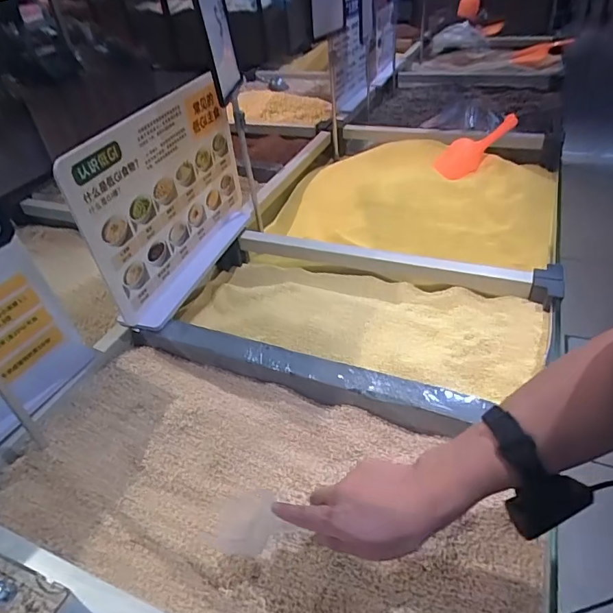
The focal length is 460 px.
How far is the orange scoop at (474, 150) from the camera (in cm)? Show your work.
Endpoints: (446, 179), (513, 113)
Real span ≈ 26.5 cm
Apparent span = √((513 − 446)² + (179 − 113)²) = 94 px
Distance from the camera = focal length × real span ÷ apparent span = 460 × 26.5 ÷ 94 = 129.7 cm
